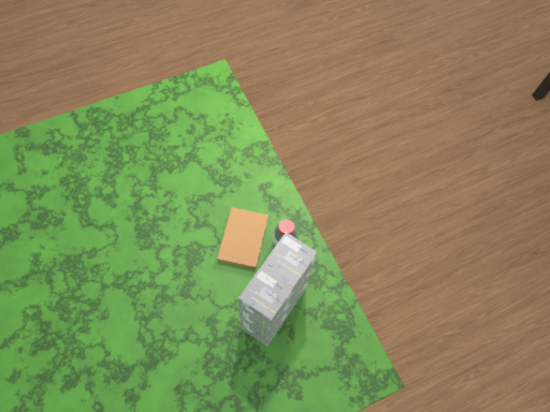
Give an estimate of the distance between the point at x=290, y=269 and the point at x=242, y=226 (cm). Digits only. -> 27
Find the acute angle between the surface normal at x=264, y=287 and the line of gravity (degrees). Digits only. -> 0
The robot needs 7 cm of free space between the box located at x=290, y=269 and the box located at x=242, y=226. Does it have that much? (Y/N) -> N.
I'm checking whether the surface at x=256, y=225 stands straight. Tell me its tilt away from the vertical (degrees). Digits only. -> 90
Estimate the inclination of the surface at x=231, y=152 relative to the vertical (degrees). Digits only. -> 90
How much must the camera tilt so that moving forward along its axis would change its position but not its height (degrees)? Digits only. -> 64
